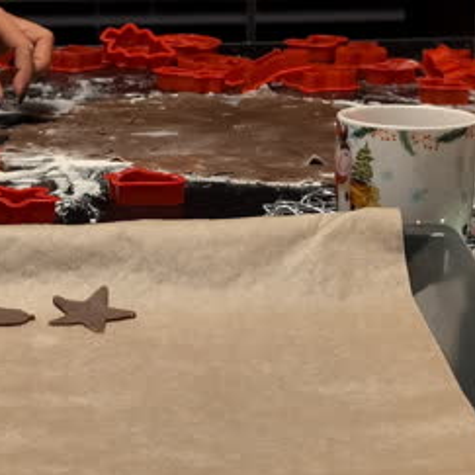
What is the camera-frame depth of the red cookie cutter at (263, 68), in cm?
163.0
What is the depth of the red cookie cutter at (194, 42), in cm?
173.9
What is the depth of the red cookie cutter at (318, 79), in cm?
157.6
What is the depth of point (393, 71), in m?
1.627
